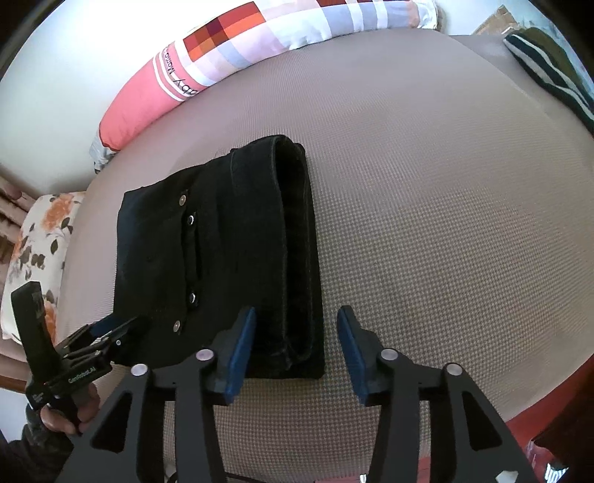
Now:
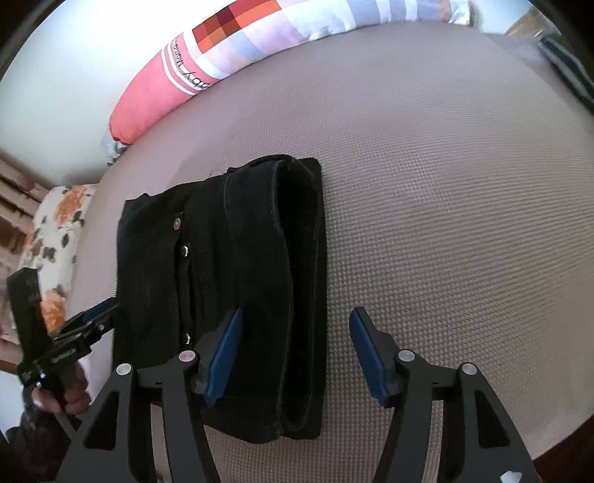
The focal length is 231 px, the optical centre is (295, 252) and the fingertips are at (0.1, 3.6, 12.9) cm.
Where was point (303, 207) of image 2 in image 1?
[297, 177]
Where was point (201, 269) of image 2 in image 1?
[210, 230]
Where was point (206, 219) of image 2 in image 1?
[213, 190]
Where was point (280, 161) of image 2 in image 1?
[276, 137]
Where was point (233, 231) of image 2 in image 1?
[239, 196]
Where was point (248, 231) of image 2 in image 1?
[252, 194]
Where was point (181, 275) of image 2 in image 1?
[188, 241]
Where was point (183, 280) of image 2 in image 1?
[190, 246]
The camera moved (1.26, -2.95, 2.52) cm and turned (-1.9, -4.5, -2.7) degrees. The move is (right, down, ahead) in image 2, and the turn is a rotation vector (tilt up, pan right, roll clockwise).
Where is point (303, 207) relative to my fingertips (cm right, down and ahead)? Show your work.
Same point in image 1: (297, 177)
Lens distortion: too large to triangulate
Depth by eye ≈ 14.6 cm
Right of the camera = (x - centre x) · depth / focal length = (303 - 295) · 14.6 / 231 = 0.5 cm
Down from the camera = (y - centre y) · depth / focal length = (207 - 252) · 14.6 / 231 = -2.8 cm
Offset = (right, down, depth) - fingertips = (0.5, -2.8, 14.6) - (0.1, 3.6, 12.9) = (0.4, -6.4, 1.7) cm
If I closed now, would that point be between the fingertips? no
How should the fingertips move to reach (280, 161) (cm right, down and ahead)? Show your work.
Same point in image 1: (276, 137)
Lens distortion: too large to triangulate
Depth by eye ≈ 13.5 cm
Right of the camera ≈ -1.0 cm
Down from the camera ≈ -5.6 cm
Offset = (right, down, depth) - fingertips = (-1.0, -5.6, 13.5) - (0.1, 3.6, 12.9) = (-1.1, -9.2, 0.6) cm
If I closed now, would that point be between the fingertips? no
